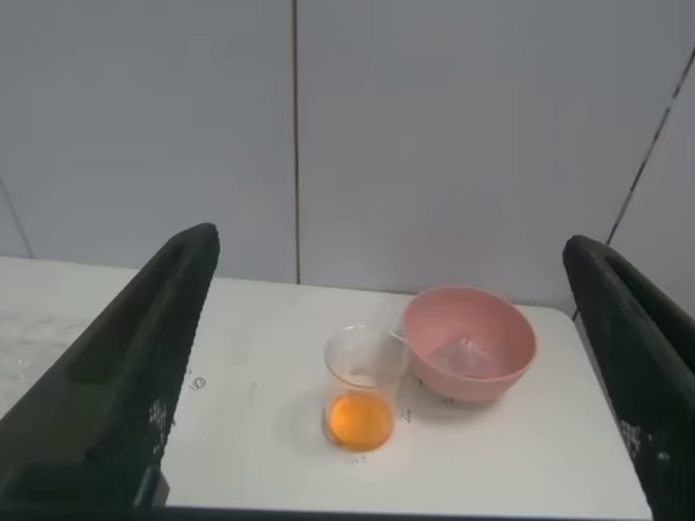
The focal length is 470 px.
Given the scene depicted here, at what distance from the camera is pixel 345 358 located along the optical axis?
1.715 feet

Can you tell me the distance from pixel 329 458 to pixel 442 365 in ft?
0.572

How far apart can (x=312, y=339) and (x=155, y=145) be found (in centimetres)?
30.6

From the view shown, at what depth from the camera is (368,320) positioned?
24.73 inches

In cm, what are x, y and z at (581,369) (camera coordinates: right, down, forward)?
(28.8, 13.5, 57.3)

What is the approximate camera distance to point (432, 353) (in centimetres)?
56.8

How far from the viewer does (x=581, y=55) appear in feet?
1.553

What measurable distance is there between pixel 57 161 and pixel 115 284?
0.585ft

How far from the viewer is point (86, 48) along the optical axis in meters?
0.514

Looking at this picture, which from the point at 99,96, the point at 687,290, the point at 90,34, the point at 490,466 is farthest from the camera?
the point at 687,290

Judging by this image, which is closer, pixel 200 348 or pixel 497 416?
pixel 497 416

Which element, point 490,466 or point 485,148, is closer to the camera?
point 490,466

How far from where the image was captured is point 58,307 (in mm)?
622

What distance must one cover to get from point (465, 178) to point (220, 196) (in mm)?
307

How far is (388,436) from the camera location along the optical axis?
19.05 inches

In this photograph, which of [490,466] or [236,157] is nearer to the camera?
[490,466]

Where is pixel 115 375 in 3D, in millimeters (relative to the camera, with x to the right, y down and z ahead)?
(-37, 18, 75)

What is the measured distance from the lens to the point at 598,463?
1.546 ft

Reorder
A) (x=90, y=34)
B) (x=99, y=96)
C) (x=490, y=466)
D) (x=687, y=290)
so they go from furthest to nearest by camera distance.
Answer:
(x=687, y=290) > (x=99, y=96) > (x=90, y=34) > (x=490, y=466)

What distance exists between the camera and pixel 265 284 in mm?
677

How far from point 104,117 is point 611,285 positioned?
23.62 inches

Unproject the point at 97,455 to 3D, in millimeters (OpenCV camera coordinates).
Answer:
(-34, 27, 64)

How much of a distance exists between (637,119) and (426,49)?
24.4cm
